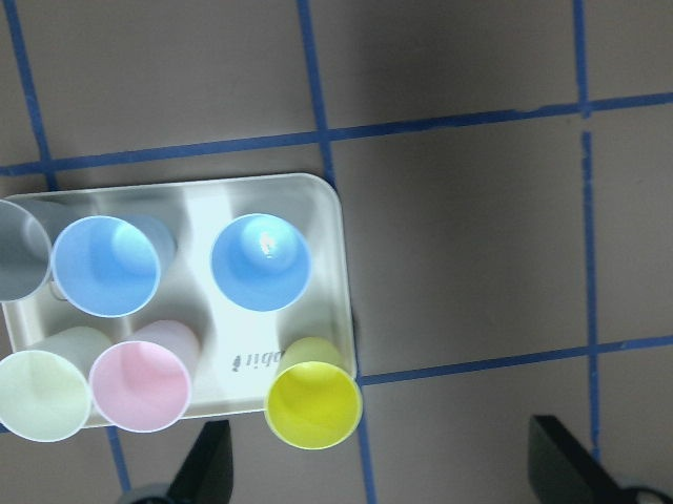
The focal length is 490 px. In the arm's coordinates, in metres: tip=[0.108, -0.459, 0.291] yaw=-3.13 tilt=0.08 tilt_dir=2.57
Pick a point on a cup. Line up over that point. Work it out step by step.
Cup: at (313, 398)
Spot straight below the gripper: (332, 265)
Gap right in the image ≈ -0.021 m
Gap up in the image ≈ -0.114 m
Image right, in the arm's axes = (cos(yaw), sin(yaw)) = (cos(-3.13), sin(-3.13)) = (-1.000, -0.012)
Image up, in the arm's axes = (-sin(yaw), cos(yaw)) = (0.012, -1.000)
Move = gap right × image right + gap up × image up = -0.021 × (-1.000, -0.012) + (-0.114) × (0.012, -1.000) = (0.020, 0.114) m
Target = tip + move = (0.108, -0.459) + (0.020, 0.114) = (0.128, -0.345) m
Distance to move = √(0.020² + 0.114²) = 0.116 m
Lined up already (within 0.02 m)? 0.116 ≥ 0.02, so no
